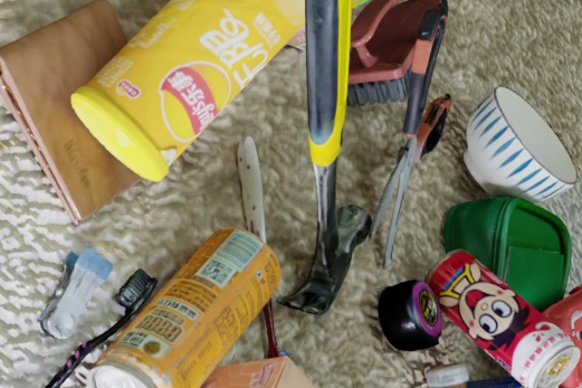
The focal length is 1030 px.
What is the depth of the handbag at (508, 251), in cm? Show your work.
Edges: (447, 212), (567, 287)
Actual size parallel to the image plane ≈ 13.1 cm
Size in the image = √((567 − 447)² + (287 − 212)²) = 142 px
Depth = focal length × actual size ÷ size in the image = 1030 × 13.1 ÷ 142 = 95.0 cm
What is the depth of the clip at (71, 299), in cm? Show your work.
Edges: (97, 252), (45, 333)
Actual size parallel to the image plane ≈ 5.7 cm
Size in the image = √((97 − 45)² + (333 − 252)²) = 96 px
Depth = focal length × actual size ÷ size in the image = 1030 × 5.7 ÷ 96 = 61.2 cm
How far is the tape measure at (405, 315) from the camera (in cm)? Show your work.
Edges: (409, 279), (409, 351)
Actual size parallel to the image plane ≈ 5.8 cm
Size in the image = 351 − 279 = 72 px
Depth = focal length × actual size ÷ size in the image = 1030 × 5.8 ÷ 72 = 83.0 cm
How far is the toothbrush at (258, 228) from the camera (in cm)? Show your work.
Edges: (244, 137), (274, 356)
Actual size parallel to the image plane ≈ 15.8 cm
Size in the image = √((274 − 244)² + (356 − 137)²) = 221 px
Depth = focal length × actual size ÷ size in the image = 1030 × 15.8 ÷ 221 = 73.6 cm
